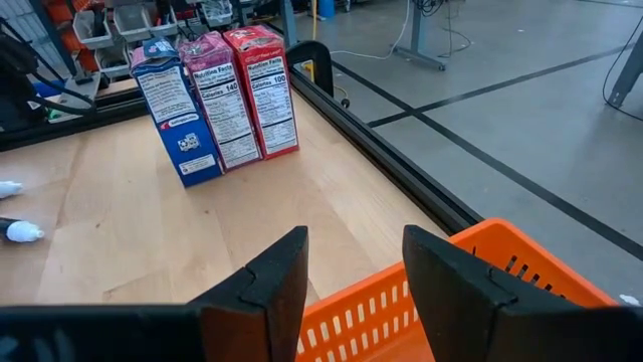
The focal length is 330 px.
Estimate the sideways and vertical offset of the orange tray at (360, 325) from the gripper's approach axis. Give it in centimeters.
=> 1 centimeter to the right and 8 centimeters down
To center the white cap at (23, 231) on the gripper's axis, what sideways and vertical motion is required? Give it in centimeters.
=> 27 centimeters left and 8 centimeters down
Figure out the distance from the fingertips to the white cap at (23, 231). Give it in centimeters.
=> about 32 centimeters
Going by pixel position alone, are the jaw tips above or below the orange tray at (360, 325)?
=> above
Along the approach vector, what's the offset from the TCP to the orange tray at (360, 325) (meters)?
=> about 0.04 meters
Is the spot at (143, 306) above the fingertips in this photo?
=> no
